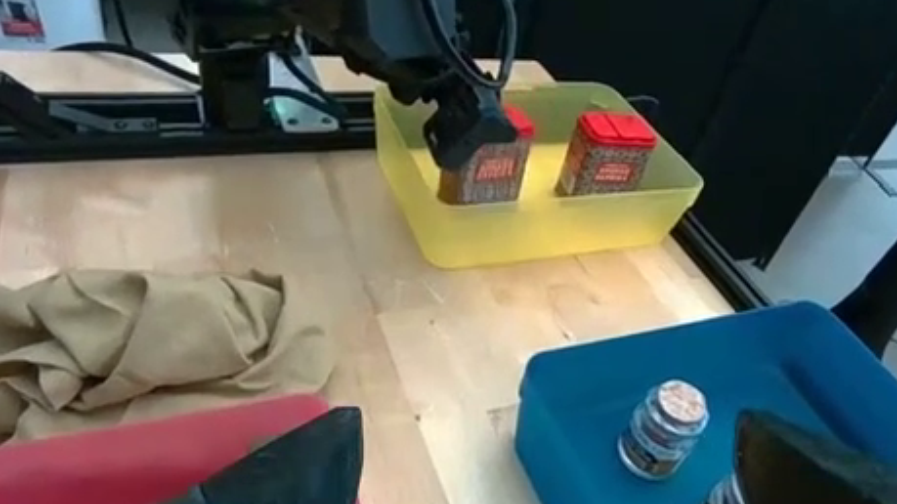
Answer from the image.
Query: Is the silver-lidded tin near (665, 428) currently positioned left of the claw? True or false?
Result: false
Query: In which vertical direction, as seen in the image, should the gripper move to get closer to the silver-lidded tin near (665, 428)?
Result: down
